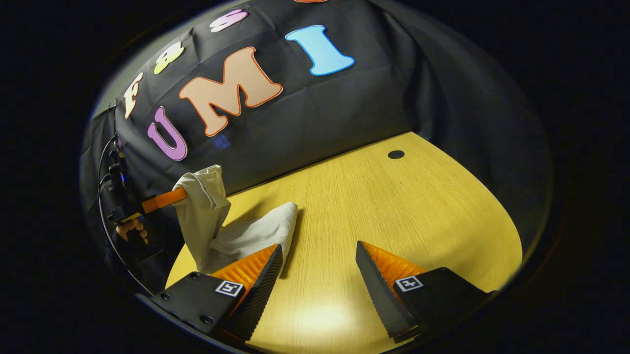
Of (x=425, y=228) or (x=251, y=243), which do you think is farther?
(x=251, y=243)

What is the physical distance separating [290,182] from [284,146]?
15.8 cm

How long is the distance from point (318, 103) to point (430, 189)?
0.460 metres

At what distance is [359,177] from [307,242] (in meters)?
0.253

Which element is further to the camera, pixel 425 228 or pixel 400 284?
pixel 425 228

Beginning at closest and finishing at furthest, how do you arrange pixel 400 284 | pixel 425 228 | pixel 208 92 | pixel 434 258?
pixel 400 284
pixel 434 258
pixel 425 228
pixel 208 92

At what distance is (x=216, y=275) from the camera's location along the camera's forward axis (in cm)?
7.6

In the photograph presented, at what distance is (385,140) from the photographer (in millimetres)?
578

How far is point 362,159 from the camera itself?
528 millimetres

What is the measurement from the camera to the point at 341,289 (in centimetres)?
19.8

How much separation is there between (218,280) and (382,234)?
10.73 inches

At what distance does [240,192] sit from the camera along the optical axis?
72.6cm

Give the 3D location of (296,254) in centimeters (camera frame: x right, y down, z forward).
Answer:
(-4.1, 17.7, 30.2)

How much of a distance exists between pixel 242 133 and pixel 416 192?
61.3cm

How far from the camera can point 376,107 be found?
1.626ft

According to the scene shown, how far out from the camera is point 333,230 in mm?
321

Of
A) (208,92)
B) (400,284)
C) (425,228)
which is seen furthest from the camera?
(208,92)

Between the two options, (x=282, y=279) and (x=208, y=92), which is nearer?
(x=282, y=279)

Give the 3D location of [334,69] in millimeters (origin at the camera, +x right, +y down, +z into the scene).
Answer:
(66, -442, 417)

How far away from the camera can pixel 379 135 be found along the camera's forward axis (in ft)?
1.865

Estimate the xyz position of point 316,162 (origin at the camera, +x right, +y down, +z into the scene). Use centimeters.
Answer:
(0.2, -9.1, 64.8)

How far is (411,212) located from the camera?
10.62 inches

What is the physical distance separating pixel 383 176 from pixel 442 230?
235mm
